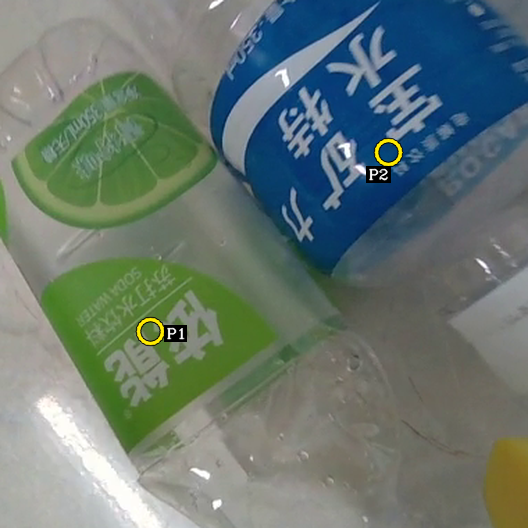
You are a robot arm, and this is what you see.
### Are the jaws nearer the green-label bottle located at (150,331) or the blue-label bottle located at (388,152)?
It's the green-label bottle that's closer.

